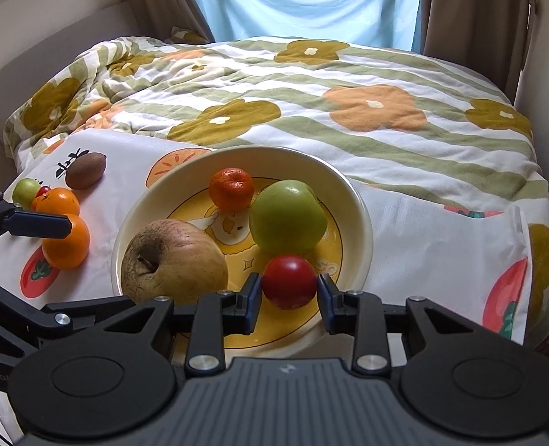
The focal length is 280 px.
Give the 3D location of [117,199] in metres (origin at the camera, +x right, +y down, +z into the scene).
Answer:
(-0.182, -0.025, 0.296)

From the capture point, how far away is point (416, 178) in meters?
0.49

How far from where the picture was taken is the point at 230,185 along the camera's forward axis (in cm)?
23.3

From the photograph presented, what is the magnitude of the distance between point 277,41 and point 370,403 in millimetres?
1298

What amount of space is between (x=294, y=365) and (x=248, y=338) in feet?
0.42

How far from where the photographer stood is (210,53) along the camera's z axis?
106.2 cm

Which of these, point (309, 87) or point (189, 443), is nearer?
point (189, 443)

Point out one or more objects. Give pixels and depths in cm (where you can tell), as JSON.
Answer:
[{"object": "mandarin", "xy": [230, 189], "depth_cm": 23.2}, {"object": "small green fruit", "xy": [26, 191]}, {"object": "kiwi", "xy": [86, 170], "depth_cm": 30.3}, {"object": "green apple", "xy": [287, 215], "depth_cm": 18.5}, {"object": "large brownish apple", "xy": [173, 262], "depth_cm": 15.0}, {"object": "red tomato", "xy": [289, 280], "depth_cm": 13.5}]

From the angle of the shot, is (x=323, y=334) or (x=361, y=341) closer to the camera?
(x=361, y=341)

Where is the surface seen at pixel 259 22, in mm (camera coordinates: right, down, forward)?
(-93, -1108, 1303)

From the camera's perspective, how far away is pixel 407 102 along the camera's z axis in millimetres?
677

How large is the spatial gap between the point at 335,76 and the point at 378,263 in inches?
31.08

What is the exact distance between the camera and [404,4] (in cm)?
95.1

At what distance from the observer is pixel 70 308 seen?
0.10m

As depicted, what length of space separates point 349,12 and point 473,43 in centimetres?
62.7

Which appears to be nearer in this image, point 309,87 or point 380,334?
point 380,334

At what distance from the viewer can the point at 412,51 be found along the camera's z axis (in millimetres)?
1095

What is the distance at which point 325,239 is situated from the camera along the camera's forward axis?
0.722ft
